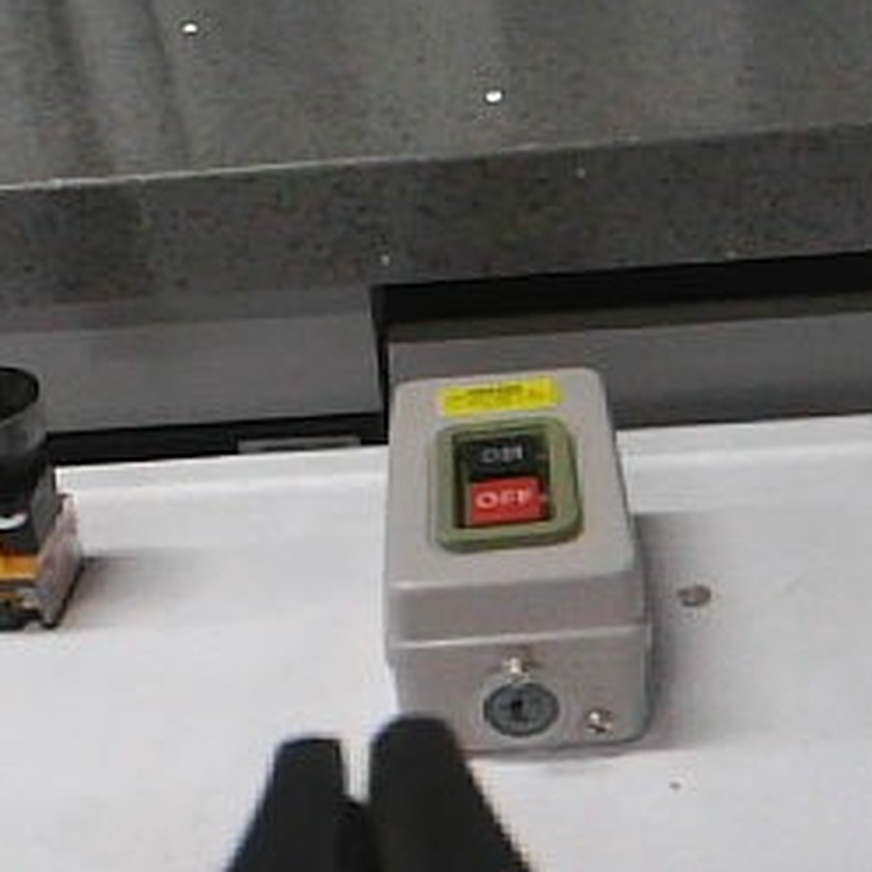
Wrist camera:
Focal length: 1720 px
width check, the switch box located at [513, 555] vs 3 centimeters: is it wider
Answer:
Yes.
